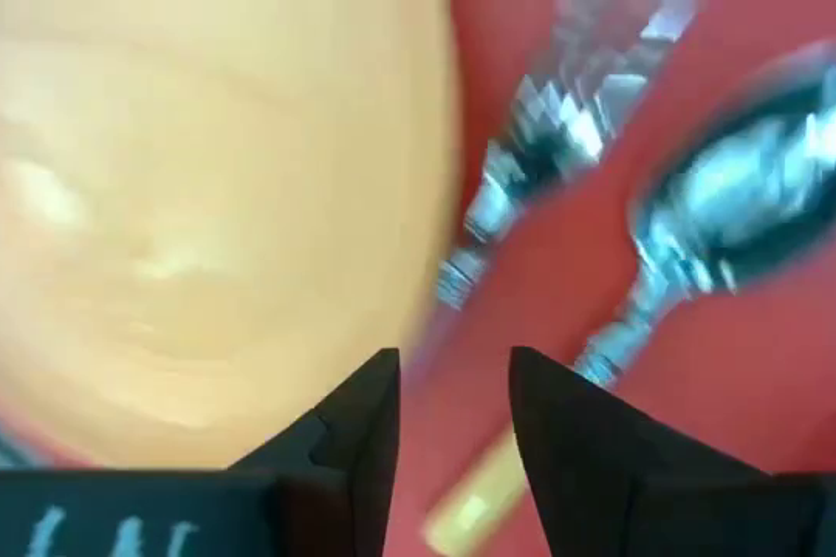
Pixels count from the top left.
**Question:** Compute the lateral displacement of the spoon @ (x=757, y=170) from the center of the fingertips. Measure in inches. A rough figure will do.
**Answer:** right: 3 inches

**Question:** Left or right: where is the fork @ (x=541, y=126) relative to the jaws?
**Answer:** right

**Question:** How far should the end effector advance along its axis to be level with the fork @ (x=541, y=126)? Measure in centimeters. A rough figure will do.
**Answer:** 4 centimeters

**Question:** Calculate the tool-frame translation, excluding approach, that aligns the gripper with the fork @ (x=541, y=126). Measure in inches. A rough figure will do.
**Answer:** right: 1 inch / up: 2 inches

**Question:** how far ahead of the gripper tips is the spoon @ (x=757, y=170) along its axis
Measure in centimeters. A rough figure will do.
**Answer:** 2 centimeters

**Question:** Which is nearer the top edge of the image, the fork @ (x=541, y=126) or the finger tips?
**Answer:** the fork @ (x=541, y=126)

